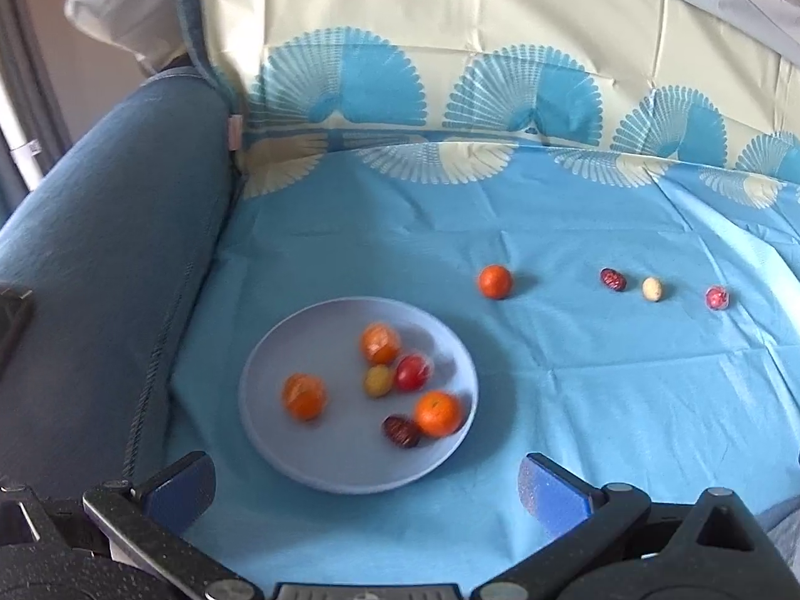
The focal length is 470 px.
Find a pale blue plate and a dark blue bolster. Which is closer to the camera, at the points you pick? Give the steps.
Pale blue plate: at (284, 444), depth ≈ 36.1 cm
Dark blue bolster: at (89, 302), depth ≈ 31.8 cm
Depths: 31.8 < 36.1
Closer: dark blue bolster
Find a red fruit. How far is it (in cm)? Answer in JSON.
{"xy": [716, 298], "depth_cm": 45.5}
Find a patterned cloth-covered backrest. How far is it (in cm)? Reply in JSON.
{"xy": [478, 50], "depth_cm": 58.0}
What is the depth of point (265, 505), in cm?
33.8
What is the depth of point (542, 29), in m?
0.551
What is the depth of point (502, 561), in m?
0.311
